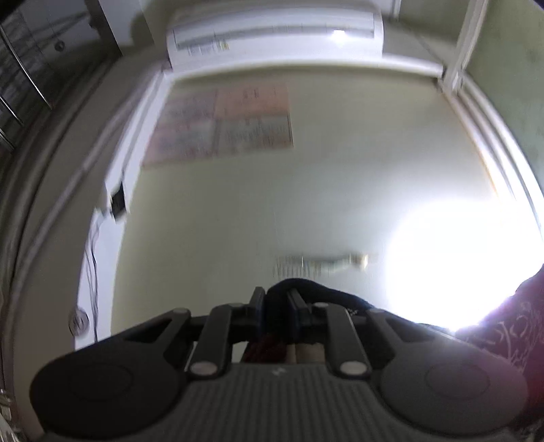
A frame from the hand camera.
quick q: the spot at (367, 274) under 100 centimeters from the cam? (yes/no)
Yes.

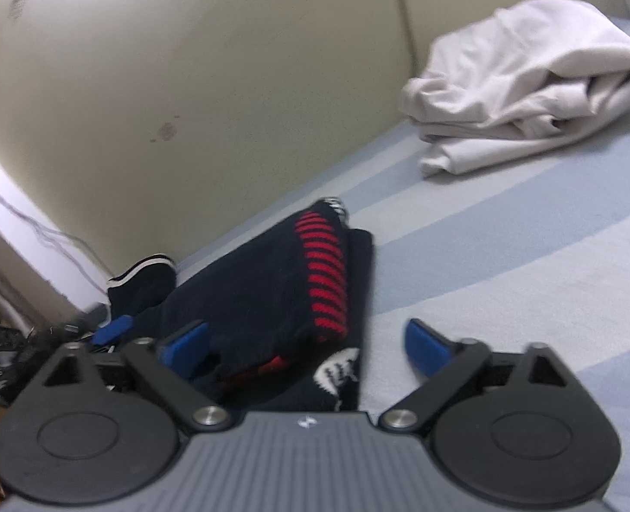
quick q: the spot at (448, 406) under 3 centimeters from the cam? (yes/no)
No.

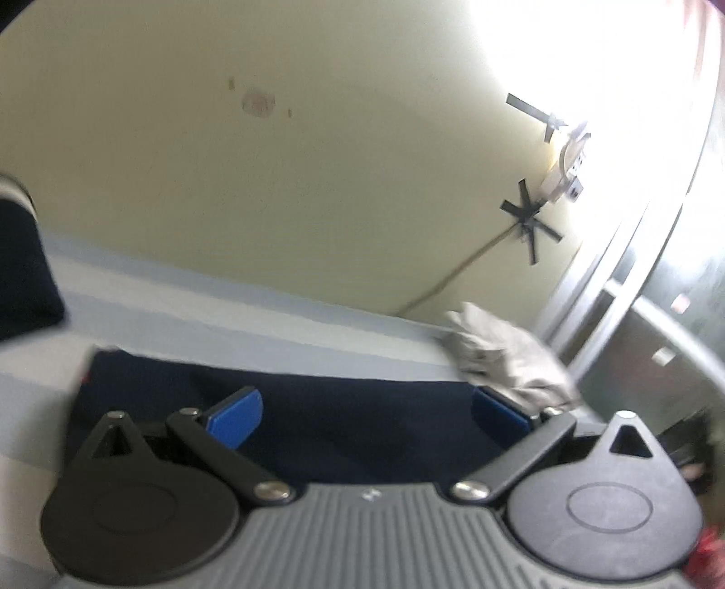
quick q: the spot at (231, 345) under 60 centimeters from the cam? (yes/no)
Yes.

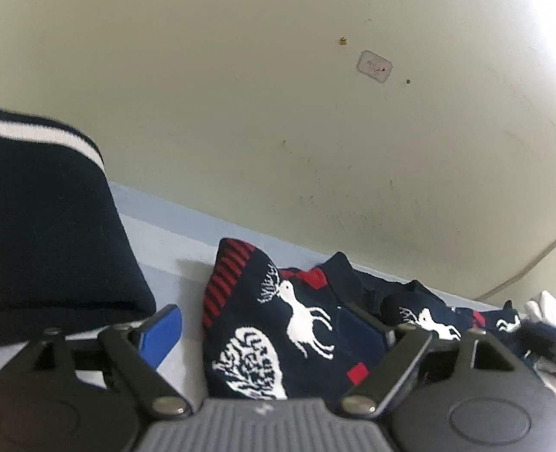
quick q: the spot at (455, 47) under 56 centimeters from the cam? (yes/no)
Yes.

